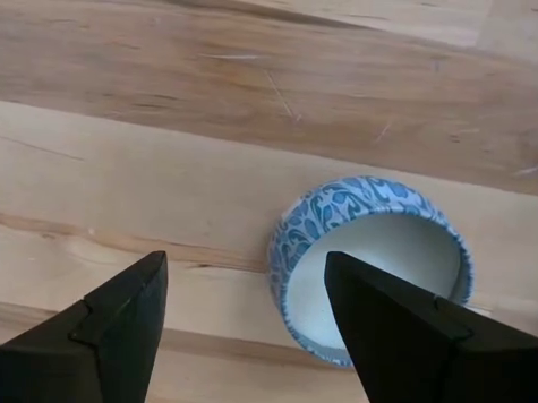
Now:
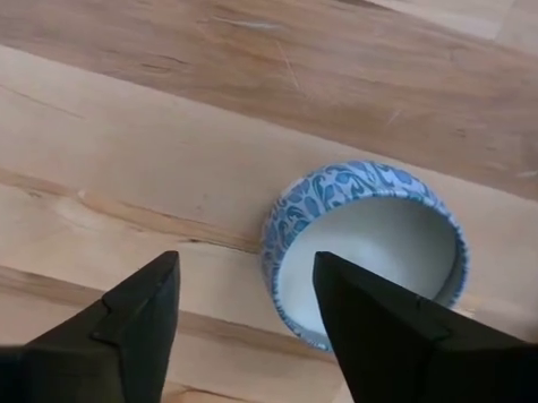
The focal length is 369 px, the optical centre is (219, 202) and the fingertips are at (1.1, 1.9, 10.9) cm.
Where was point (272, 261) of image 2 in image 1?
[279, 284]
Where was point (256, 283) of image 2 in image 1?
[266, 303]
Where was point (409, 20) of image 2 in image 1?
[390, 37]
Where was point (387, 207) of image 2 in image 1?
[385, 223]
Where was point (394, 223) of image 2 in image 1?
[394, 237]
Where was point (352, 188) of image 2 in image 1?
[349, 207]
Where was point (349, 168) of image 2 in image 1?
[345, 186]
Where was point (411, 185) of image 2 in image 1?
[407, 198]
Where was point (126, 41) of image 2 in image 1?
[119, 84]
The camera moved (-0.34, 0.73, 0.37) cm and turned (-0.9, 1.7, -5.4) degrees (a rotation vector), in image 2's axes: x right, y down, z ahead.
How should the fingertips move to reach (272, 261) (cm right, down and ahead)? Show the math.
Same point in image 1: (279, 284)
Lens distortion: small
Without the rotation = (279, 284) rotated by (0.9, -1.7, 5.4) degrees = (260, 282)
Disparity in y = 282 - 261 = 21 px
Pixels from centre = 282 - 202 = 80 px
Depth = (focal length * move down - pixels from centre * move ahead) / disparity = (369 * 0.73 - 80 * 0.37) / 21 = (269.37 - 29.6) / 21 = 239.77 / 21 = 11.4 cm
Right of the camera = (x - centre x) * depth / focal length = (272 - 219) * 11.4 / 369 = 1.6 cm
Down from the camera = (y - centre y) * depth / focal length = (261 - 202) * 11.4 / 369 = 1.8 cm
Offset = (right, down, depth) - fingertips = (1.6, 1.8, 11.4) - (1.1, 1.9, 10.9) = (0.5, -0.1, 0.5) cm
Between the fingers? yes
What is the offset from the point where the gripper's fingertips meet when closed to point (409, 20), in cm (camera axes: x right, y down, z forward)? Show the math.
Same point in image 1: (390, 37)
Lens distortion: small
Without the rotation = (390, 37) rotated by (0.9, -1.7, 5.4) degrees = (393, 49)
Disparity in y = 49 - 20 = 29 px
Pixels from centre = 49 - 202 = -153 px
Depth = (focal length * move down - pixels from centre * move ahead) / disparity = (369 * 0.73 - (-153) * 0.37) / 29 = (269.37 - (-56.61)) / 29 = 325.98 / 29 = 11.2 cm
Right of the camera = (x - centre x) * depth / focal length = (409 - 219) * 11.2 / 369 = 5.8 cm
Down from the camera = (y - centre y) * depth / focal length = (20 - 202) * 11.2 / 369 = -5.5 cm
Offset = (right, down, depth) - fingertips = (5.8, -5.5, 11.2) - (1.1, 1.9, 10.9) = (4.7, -7.4, 0.3) cm
Between the fingers? no
